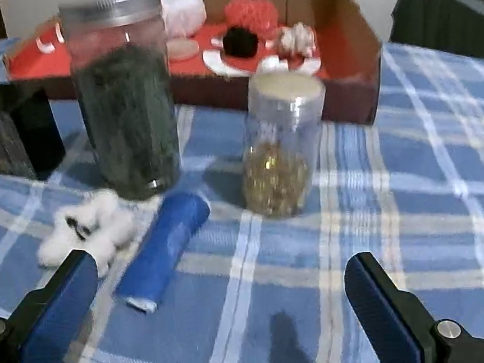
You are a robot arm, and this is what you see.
Estimate the width of the blue roll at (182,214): is it below 1.5 inches?
Yes

Horizontally in the image, is the blue roll on the left or the right of the black box at (8,123)?
right

In the photo, compared with the blue roll, is the black box at (8,123) down or up?
up

